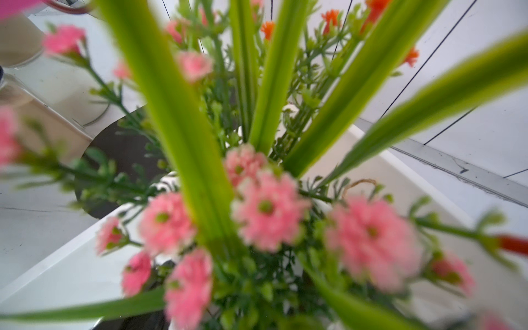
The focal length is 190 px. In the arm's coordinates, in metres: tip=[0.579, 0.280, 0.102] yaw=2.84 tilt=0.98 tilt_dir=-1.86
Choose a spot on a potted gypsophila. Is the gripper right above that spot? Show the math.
Potted gypsophila: at (343, 265)
Where the gripper would land: (259, 273)
Offset right in the image ≈ 0.026 m
Offset up in the image ≈ 0.000 m
Image right, in the arm's axes = (cos(yaw), sin(yaw)) = (cos(2.84), sin(2.84)) = (-0.955, 0.297)
Image up, in the arm's axes = (-sin(yaw), cos(yaw)) = (-0.297, -0.955)
Move = offset right * image right + offset up * image up = 0.026 * (-0.955, 0.297) + 0.000 * (-0.297, -0.955) = (-0.025, 0.008) m
New position = tip + move = (0.579, 0.280) + (-0.025, 0.008) = (0.554, 0.288) m
Length of the move = sqrt((-0.025)^2 + 0.008^2) = 0.026 m
Lined up (within 0.02 m)? 0.026 >= 0.02, so no
